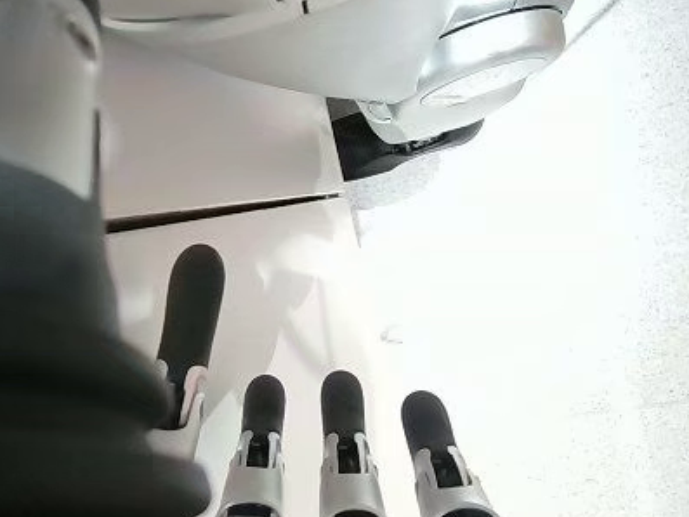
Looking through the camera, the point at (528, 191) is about 62 cm away.
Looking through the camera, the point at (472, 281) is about 63 cm away.
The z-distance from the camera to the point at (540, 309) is 63 cm.
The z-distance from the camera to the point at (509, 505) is 66 cm.
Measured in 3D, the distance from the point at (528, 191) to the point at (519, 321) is 14 cm.
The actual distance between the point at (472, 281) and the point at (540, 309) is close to 8 cm.
